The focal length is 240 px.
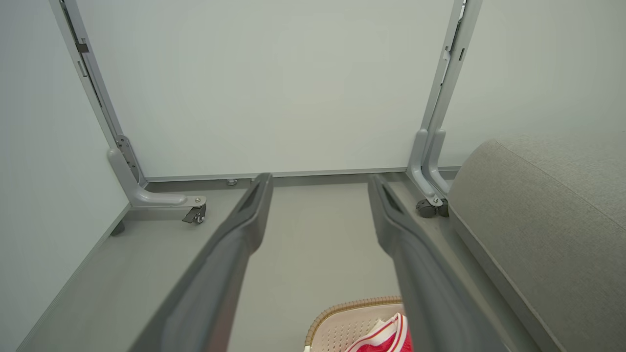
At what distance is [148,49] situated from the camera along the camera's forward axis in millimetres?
593

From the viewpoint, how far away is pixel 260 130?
0.757 metres

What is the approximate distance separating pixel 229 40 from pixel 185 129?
0.296 meters

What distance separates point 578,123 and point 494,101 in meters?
0.443

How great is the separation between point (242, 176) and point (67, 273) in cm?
49.9

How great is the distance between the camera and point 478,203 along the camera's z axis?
57.2 centimetres

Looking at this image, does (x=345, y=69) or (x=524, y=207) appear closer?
(x=524, y=207)

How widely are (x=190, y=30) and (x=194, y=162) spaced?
392mm

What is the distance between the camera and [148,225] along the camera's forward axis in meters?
0.729

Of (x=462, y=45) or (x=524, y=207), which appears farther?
(x=462, y=45)

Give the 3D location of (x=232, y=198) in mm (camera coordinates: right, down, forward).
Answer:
(-291, 108, 848)

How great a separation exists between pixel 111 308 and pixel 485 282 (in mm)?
912

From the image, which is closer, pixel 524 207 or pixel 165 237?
pixel 524 207

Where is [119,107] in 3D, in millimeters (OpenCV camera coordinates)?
(-554, -172, 659)

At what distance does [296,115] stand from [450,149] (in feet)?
1.938

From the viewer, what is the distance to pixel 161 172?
790 millimetres

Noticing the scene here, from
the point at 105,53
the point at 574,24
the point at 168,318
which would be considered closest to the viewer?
the point at 168,318

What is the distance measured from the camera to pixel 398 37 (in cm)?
66.3

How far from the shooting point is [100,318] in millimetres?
500

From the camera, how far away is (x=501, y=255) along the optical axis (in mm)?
504

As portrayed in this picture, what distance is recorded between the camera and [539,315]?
0.417m

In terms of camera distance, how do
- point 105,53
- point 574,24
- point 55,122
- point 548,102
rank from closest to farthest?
point 55,122
point 105,53
point 574,24
point 548,102

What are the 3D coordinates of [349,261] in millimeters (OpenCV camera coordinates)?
(98, 254, 652)
